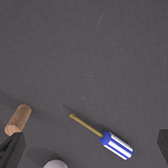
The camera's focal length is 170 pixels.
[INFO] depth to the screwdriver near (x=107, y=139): 30.2 cm
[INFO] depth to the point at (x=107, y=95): 28.7 cm
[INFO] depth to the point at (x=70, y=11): 22.9 cm
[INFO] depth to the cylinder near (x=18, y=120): 26.2 cm
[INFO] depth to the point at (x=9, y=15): 23.3 cm
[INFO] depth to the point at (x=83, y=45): 24.9 cm
